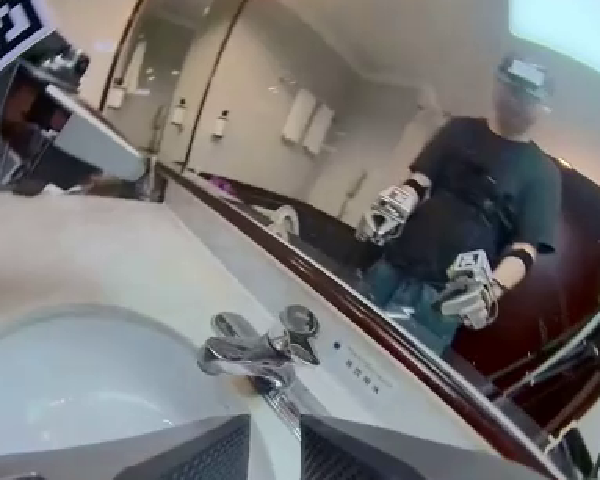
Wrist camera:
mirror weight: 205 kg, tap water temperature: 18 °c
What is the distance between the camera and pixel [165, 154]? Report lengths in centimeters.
about 128.3 cm
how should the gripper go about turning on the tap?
grip the handle on top gently and lift or turn it slowly, without forcing it or knocking the spout.
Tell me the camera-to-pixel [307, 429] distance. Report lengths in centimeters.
about 8.1 cm
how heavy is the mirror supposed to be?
the mirror is listed at 205 kg.
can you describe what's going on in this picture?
it's a tilted view of a bathroom counter with a sink and a shiny metal tap, and the dark gripper fingers show at the bottom. a big mirror behind the counter reflects someone in a dark t-shirt wearing gear on their head and hands. towels and small bottles on the wall also show up in the mirror.
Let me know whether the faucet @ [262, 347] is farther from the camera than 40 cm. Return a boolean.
false
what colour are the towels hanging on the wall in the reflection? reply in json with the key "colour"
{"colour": "white"}
